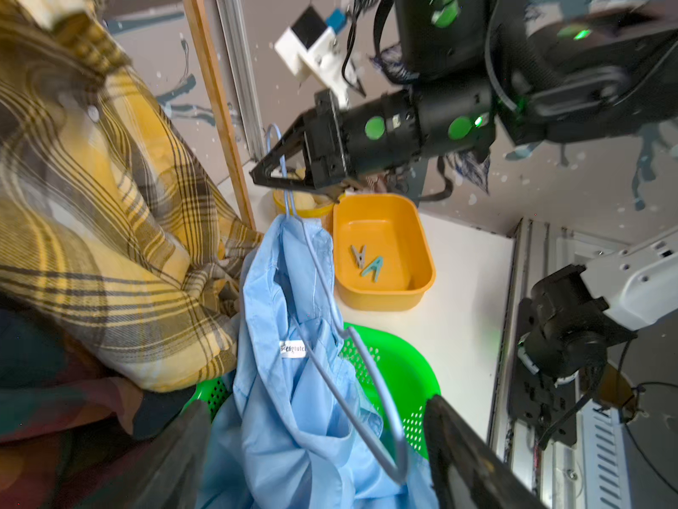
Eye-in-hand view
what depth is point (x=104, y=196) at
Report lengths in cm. 21.9 centimeters
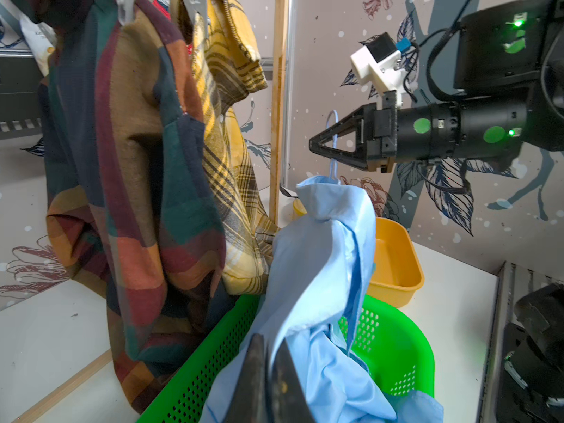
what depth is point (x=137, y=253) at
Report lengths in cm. 19.7 centimeters
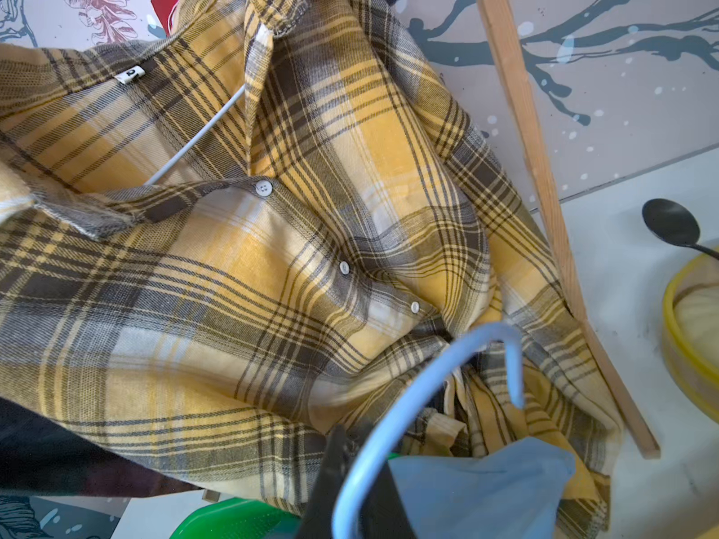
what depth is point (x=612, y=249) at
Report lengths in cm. 41.3 centimeters
